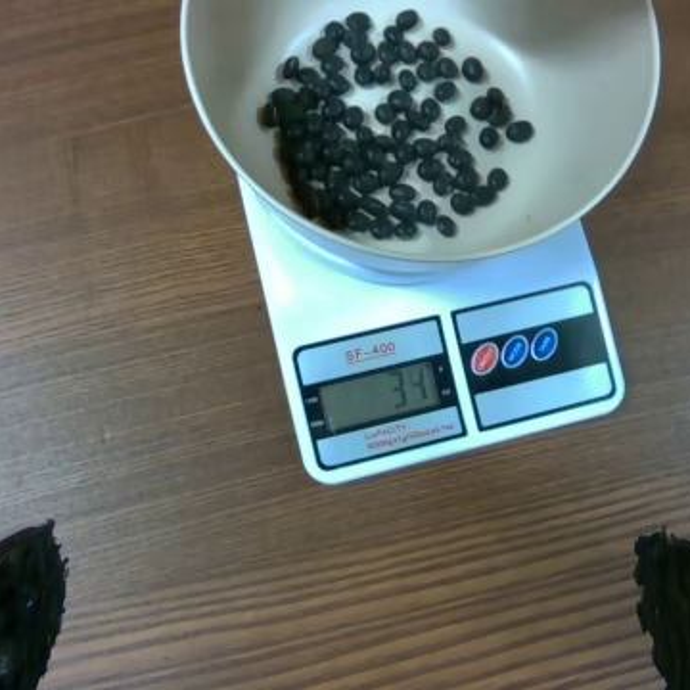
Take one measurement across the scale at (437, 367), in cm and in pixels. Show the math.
Real span ≈ 15.0 cm
Edges: (275, 337), (592, 263)
Apparent span = √((592 − 275)² + (337 − 263)²) = 326 px
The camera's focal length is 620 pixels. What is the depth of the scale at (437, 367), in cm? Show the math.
Depth = focal length × real span / apparent span = 620 × 15.0 / 326 = 28.5 cm
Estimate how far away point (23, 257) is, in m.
0.29
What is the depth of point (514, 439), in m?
0.30
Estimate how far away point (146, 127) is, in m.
0.31
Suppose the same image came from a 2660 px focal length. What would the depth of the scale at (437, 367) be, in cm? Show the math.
Depth = focal length × real span / apparent span = 2660 × 15.0 / 326 = 122.4 cm
